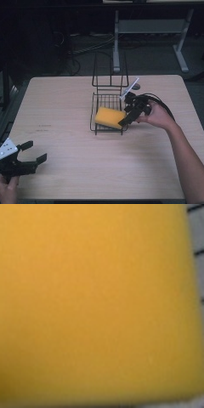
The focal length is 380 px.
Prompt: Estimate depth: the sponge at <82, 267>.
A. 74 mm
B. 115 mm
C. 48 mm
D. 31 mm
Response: B. 115 mm

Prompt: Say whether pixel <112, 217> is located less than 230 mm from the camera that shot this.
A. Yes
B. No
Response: A. Yes

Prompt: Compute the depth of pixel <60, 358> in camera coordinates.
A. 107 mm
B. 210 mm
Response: A. 107 mm

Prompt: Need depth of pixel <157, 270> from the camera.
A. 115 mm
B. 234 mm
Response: A. 115 mm

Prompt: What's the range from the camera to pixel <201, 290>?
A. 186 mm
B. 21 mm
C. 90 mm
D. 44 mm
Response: A. 186 mm

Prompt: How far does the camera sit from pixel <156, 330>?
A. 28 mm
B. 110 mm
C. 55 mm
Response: B. 110 mm

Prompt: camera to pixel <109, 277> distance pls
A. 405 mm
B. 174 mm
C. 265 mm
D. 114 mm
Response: D. 114 mm

